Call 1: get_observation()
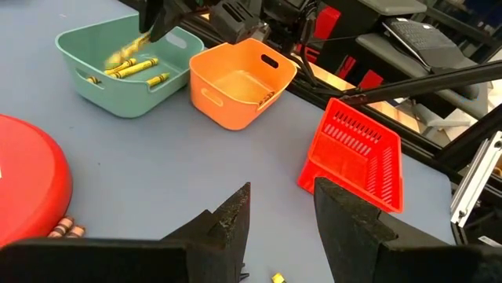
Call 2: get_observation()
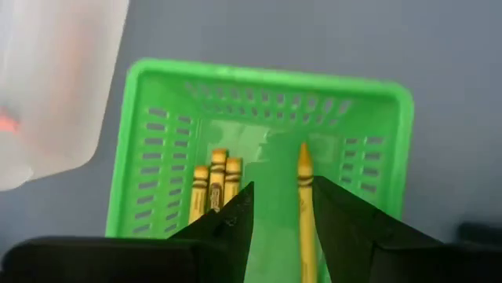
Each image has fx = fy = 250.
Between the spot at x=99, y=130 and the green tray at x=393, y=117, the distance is 171 mm.
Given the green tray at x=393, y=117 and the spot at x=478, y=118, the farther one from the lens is the spot at x=478, y=118.
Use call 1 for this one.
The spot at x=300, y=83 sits 447 mm from the camera.
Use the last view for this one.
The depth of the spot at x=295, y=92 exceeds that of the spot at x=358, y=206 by 30 mm.
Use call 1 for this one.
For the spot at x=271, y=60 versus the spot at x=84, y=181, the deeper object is the spot at x=271, y=60.
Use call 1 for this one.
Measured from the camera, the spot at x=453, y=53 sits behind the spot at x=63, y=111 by 559 mm.
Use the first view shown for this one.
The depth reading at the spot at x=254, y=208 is 266 mm.
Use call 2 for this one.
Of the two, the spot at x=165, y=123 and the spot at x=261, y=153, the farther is the spot at x=261, y=153.
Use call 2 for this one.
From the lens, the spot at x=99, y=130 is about 167 mm away.
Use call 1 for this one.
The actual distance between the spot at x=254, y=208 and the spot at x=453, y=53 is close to 935 mm.
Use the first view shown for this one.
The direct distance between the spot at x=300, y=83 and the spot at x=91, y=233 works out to 370 mm.
